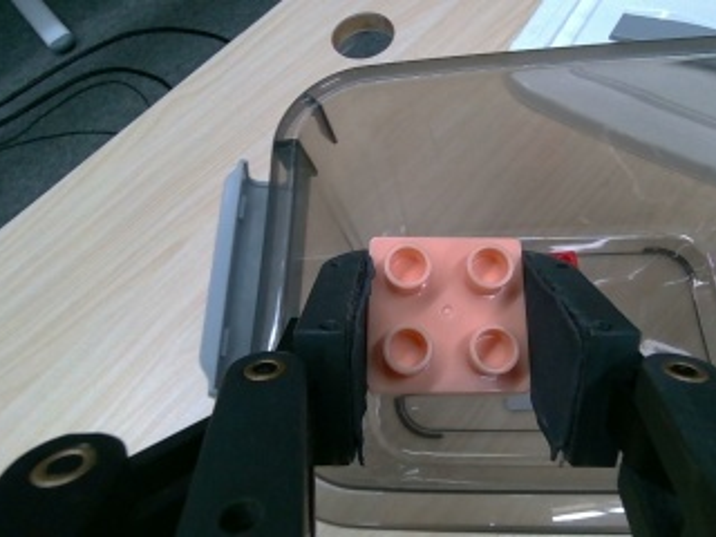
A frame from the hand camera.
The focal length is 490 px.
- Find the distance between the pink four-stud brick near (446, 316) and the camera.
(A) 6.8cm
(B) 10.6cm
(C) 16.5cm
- B
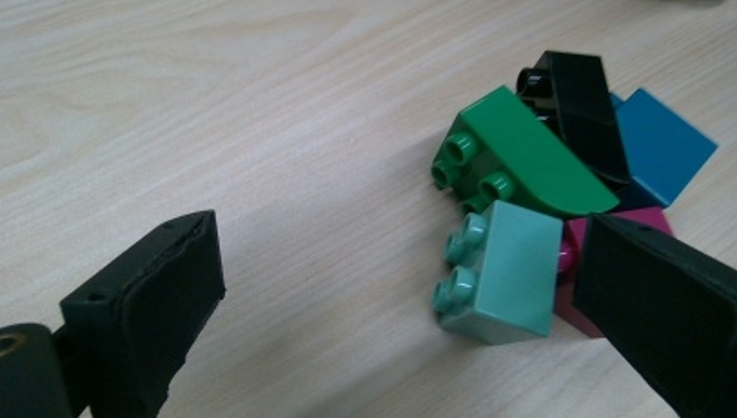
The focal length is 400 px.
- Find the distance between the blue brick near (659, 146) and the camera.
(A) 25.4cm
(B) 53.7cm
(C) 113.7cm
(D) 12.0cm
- D
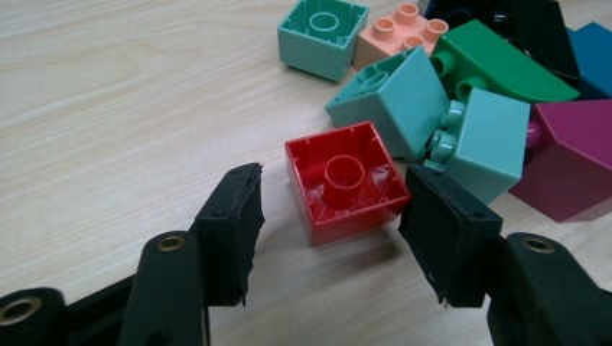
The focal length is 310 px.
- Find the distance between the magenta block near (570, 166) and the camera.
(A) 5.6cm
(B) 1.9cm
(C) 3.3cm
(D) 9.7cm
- D
